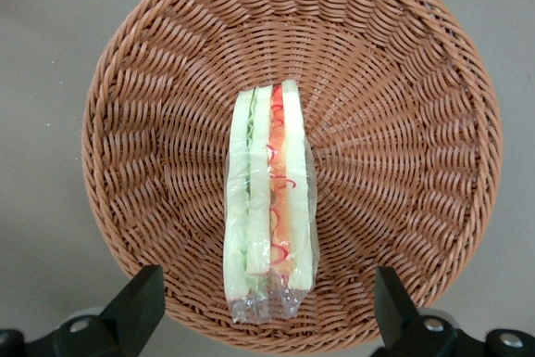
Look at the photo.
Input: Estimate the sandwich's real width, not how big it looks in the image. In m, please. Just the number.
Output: 0.053
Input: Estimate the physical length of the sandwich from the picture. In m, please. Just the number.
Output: 0.152
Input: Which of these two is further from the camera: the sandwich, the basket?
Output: basket
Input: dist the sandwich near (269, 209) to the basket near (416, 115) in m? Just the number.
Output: 0.149
